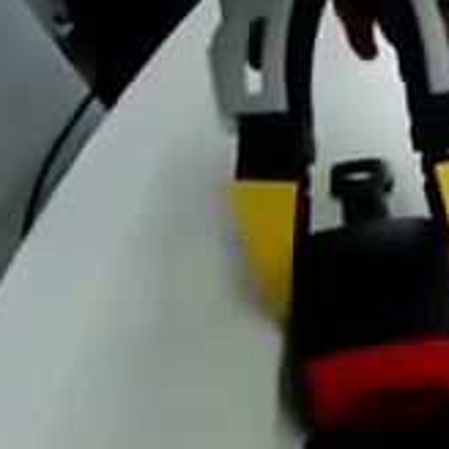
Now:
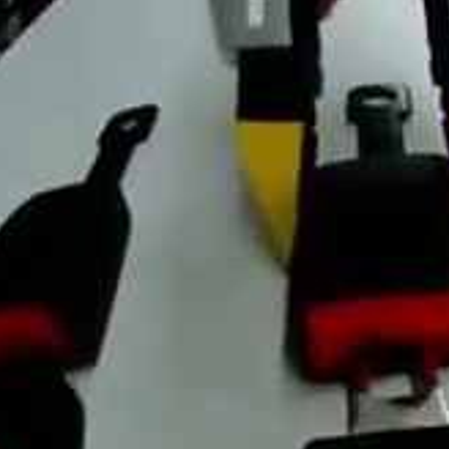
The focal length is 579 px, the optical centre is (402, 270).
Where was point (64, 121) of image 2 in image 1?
hidden
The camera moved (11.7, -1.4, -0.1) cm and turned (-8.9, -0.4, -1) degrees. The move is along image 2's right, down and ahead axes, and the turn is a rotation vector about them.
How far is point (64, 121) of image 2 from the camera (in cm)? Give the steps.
In image 1: hidden, so can't triangulate
Estimated depth ≈ 27.2 cm
